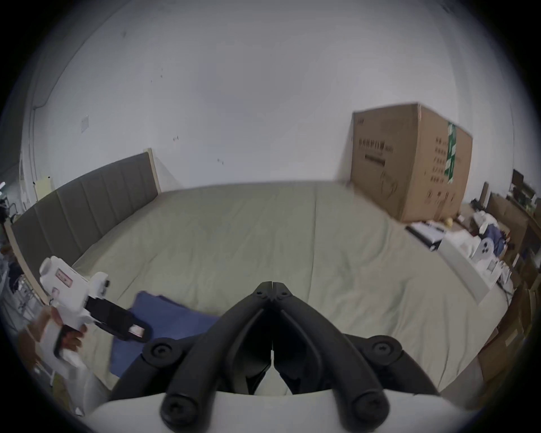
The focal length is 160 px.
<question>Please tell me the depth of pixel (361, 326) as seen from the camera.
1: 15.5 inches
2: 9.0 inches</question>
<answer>2</answer>
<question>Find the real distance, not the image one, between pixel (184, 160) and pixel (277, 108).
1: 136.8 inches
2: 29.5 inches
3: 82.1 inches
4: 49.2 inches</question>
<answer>2</answer>
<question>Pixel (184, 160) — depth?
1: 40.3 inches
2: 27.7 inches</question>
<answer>1</answer>
